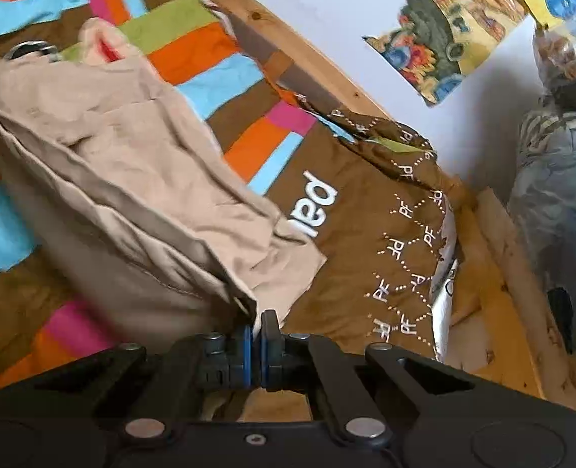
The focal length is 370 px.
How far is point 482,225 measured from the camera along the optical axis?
29.78 inches

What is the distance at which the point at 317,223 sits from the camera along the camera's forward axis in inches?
24.37

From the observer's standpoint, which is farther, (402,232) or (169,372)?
(402,232)

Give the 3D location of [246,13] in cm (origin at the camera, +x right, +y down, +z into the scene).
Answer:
(-8.4, -49.5, 73.9)

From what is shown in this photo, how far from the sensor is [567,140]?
49.1 centimetres

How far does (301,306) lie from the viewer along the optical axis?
1.552 feet

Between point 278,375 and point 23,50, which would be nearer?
point 278,375

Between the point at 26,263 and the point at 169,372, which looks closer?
the point at 169,372

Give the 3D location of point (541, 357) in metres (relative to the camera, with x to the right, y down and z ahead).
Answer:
(0.355, 0.169, 0.415)

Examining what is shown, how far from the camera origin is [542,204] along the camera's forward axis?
20.07 inches

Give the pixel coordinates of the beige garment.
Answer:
(111, 163)

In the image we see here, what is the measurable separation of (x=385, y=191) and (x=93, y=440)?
2.268ft

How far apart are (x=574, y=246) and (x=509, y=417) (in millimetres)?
513

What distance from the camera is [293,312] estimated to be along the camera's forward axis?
1.498 feet

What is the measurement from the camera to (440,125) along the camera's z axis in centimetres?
84.1

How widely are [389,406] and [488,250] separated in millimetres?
702

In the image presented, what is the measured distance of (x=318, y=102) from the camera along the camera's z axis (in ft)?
2.694

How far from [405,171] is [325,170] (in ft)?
0.525
